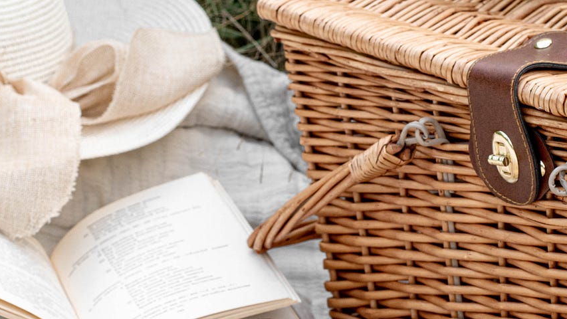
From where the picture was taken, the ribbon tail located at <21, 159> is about 108.0 cm away.
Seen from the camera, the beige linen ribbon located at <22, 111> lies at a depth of 110.0 cm.
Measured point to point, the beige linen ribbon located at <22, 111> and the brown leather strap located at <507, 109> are 40.5 cm apart.
